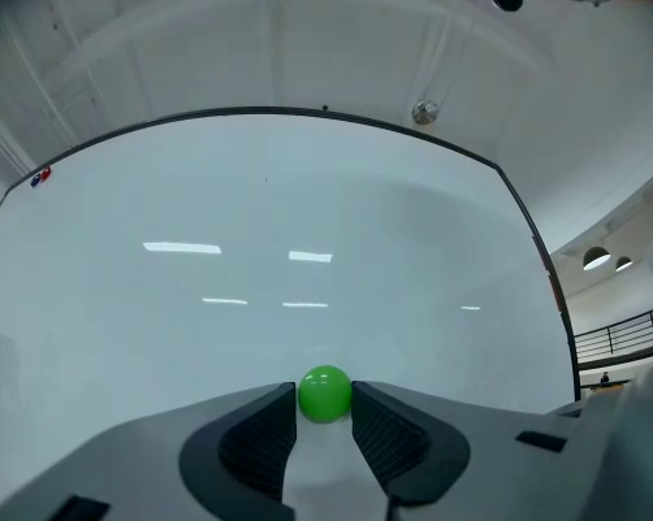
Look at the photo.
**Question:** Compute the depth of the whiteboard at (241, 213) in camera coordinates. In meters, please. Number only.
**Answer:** 0.187

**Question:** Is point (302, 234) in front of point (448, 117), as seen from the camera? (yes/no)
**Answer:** yes

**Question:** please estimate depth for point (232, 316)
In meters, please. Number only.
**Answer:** 0.145

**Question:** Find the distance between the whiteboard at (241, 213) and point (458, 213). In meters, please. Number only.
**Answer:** 0.260

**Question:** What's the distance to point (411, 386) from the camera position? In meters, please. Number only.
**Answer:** 0.135

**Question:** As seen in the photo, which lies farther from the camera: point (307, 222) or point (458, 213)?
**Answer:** point (458, 213)

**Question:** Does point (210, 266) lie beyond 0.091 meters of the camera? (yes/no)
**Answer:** yes

